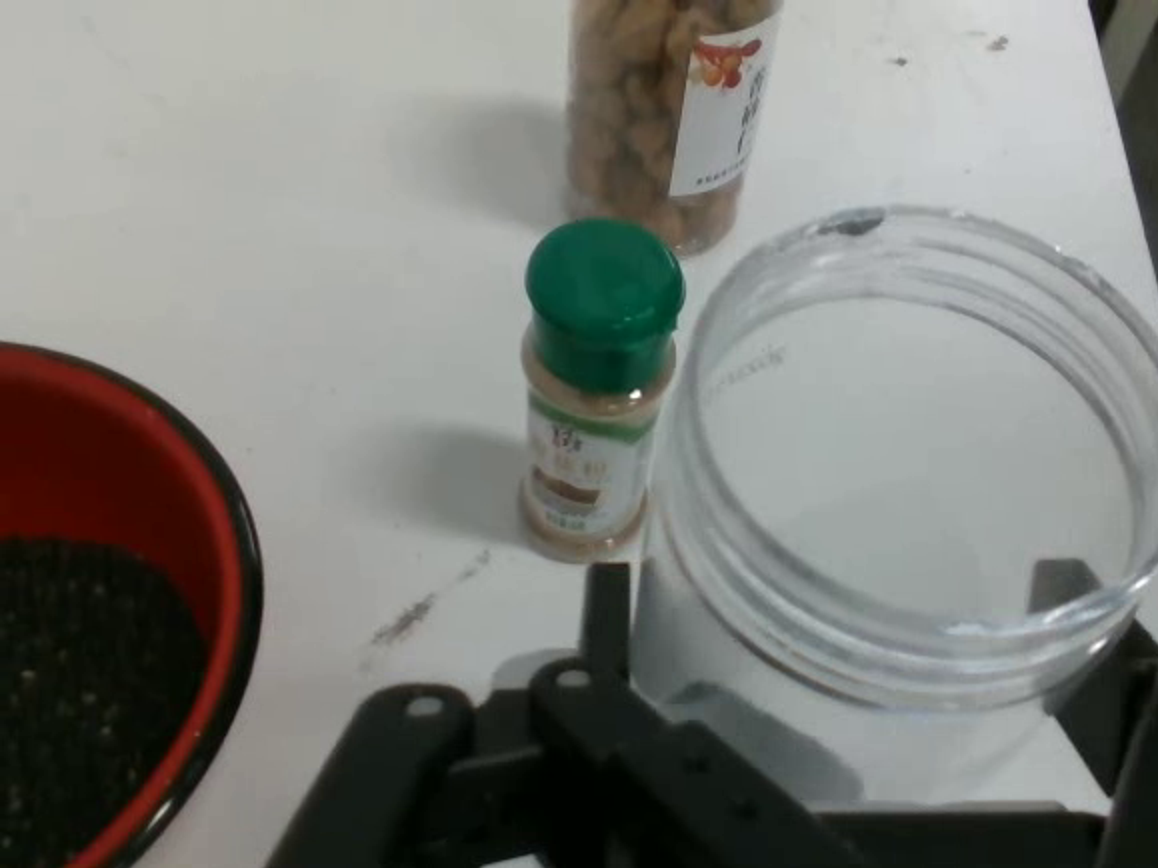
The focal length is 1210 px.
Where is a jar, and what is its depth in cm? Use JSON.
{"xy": [669, 71], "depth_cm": 35.4}
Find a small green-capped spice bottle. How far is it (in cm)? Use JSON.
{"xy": [603, 281], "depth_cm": 26.9}
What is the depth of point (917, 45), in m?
0.499
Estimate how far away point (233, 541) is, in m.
0.270
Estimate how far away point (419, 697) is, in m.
0.138
